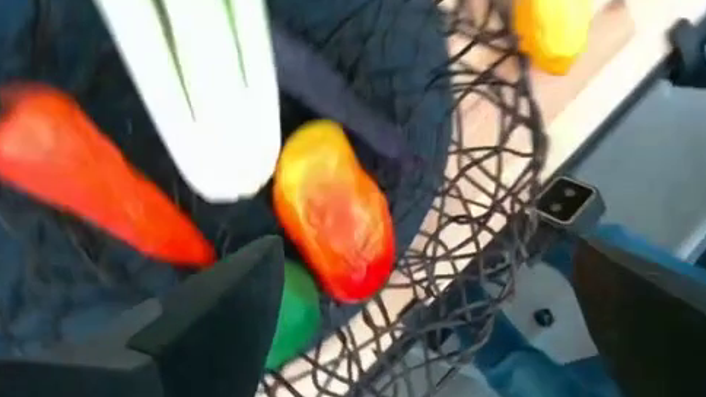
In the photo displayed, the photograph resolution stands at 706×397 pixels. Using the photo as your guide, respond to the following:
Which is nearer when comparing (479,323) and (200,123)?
(200,123)

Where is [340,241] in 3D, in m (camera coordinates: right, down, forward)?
(-0.007, 0.025, 0.282)

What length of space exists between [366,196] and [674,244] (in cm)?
213.7

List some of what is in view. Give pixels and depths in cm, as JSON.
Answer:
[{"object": "long orange carrot", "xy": [95, 190], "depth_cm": 22.2}]

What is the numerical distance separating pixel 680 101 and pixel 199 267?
1964 mm

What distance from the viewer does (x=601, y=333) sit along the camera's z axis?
3.64 inches

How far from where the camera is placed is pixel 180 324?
0.227 ft

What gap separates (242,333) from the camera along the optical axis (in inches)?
3.45

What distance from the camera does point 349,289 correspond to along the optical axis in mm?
300

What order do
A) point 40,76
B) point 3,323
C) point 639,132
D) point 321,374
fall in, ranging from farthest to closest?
point 639,132 > point 321,374 > point 3,323 > point 40,76

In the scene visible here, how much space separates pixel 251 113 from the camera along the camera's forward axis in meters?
0.230

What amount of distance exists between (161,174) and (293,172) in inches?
3.19

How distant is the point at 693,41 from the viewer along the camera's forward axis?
444mm

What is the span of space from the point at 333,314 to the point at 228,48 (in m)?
0.214

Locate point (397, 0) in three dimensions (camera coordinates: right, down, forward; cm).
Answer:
(2.6, -11.4, 26.6)

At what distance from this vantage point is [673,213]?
1.862m

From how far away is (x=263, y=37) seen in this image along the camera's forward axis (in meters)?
0.213

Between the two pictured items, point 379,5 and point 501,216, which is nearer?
point 379,5
